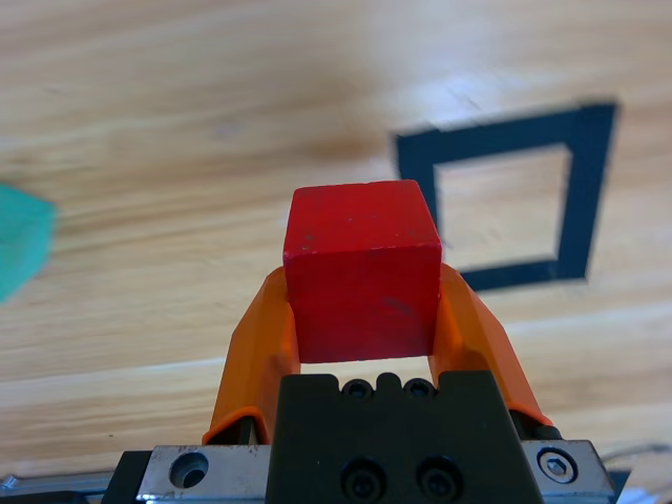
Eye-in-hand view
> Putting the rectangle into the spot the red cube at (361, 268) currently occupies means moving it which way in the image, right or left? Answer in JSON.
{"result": "left"}
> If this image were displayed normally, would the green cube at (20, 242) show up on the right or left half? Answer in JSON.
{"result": "left"}
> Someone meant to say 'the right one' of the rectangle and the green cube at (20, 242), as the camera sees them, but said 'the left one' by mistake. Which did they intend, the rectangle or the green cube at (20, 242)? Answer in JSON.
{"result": "the rectangle"}
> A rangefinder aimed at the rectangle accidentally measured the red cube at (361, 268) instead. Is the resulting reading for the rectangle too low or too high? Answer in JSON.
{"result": "too low"}
